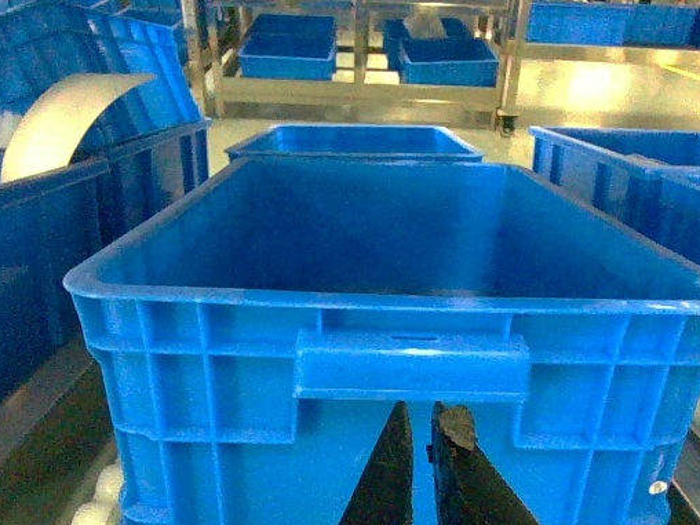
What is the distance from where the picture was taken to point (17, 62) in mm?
644

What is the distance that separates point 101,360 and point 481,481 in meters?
0.23

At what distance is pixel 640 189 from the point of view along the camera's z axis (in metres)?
0.64

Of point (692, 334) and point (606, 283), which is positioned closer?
point (692, 334)

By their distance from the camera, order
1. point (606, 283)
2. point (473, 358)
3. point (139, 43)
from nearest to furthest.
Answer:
1. point (473, 358)
2. point (606, 283)
3. point (139, 43)

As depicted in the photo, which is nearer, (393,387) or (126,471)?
(393,387)

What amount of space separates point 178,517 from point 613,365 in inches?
9.05

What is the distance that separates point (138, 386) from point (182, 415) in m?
0.03

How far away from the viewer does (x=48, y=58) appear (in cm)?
64.8

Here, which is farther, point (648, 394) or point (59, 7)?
point (59, 7)

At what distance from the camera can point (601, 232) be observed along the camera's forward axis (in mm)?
389

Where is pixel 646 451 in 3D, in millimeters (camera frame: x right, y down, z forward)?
(151, 96, 271)

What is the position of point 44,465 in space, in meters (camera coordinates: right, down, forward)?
(-0.213, 0.142, 0.388)

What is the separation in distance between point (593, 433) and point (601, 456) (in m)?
0.02

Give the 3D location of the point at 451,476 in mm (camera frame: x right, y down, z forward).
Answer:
(14, 30, 77)

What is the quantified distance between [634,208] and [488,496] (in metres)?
0.67

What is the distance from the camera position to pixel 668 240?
1.904ft

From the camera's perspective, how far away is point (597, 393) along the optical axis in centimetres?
25.5

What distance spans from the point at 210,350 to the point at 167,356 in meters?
0.02

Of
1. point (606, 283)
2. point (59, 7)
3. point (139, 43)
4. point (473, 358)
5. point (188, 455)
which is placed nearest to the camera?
point (473, 358)

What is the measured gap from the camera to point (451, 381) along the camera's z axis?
238 millimetres

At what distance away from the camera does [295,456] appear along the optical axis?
0.28 m

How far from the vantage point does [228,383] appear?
0.850 ft
